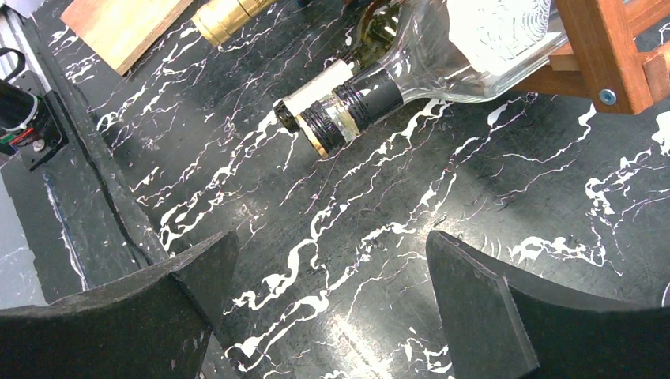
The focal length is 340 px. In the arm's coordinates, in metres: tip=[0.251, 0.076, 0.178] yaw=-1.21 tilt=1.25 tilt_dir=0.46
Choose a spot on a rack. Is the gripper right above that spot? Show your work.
Rack: at (599, 70)
Going straight down, the gripper lands at: (383, 279)
Offset right in the image ≈ 0.118 m
Offset up in the image ≈ 0.062 m
Image right, in the arm's axes = (cos(yaw), sin(yaw)) = (cos(-1.21), sin(-1.21)) = (0.353, -0.936)
Image up, in the arm's axes = (-sin(yaw), cos(yaw)) = (0.936, 0.353)
Move = offset right × image right + offset up × image up = 0.118 × (0.353, -0.936) + 0.062 × (0.936, 0.353) = (0.100, -0.089) m
Goal = tip + move = (0.251, 0.076) + (0.100, -0.089) = (0.351, -0.013) m
Length of the move = √(0.100² + (-0.089)²) = 0.134 m
Lined up (within 0.02 m)? 0.134 ≥ 0.02, so no
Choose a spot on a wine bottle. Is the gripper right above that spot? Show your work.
Wine bottle: at (378, 24)
Going straight down, the gripper lands at: (383, 279)
Offset right in the image ≈ 0.020 m
Offset up in the image ≈ 0.181 m
Image right, in the arm's axes = (cos(yaw), sin(yaw)) = (cos(-1.21), sin(-1.21)) = (0.353, -0.936)
Image up, in the arm's axes = (-sin(yaw), cos(yaw)) = (0.936, 0.353)
Move = offset right × image right + offset up × image up = 0.020 × (0.353, -0.936) + 0.181 × (0.936, 0.353) = (0.176, 0.045) m
Goal = tip + move = (0.251, 0.076) + (0.176, 0.045) = (0.427, 0.121) m
Length of the move = √(0.176² + 0.045²) = 0.182 m
Lined up (within 0.02 m)? 0.182 ≥ 0.02, so no
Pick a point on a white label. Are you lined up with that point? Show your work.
White label: at (498, 35)
Going straight down, the gripper lands at: (383, 279)
Offset right in the image ≈ 0.082 m
Offset up in the image ≈ 0.091 m
Image right, in the arm's axes = (cos(yaw), sin(yaw)) = (cos(-1.21), sin(-1.21)) = (0.353, -0.936)
Image up, in the arm's axes = (-sin(yaw), cos(yaw)) = (0.936, 0.353)
Move = offset right × image right + offset up × image up = 0.082 × (0.353, -0.936) + 0.091 × (0.936, 0.353) = (0.114, -0.045) m
Goal = tip + move = (0.251, 0.076) + (0.114, -0.045) = (0.365, 0.031) m
Length of the move = √(0.114² + (-0.045)²) = 0.123 m
Lined up (within 0.02 m)? 0.123 ≥ 0.02, so no
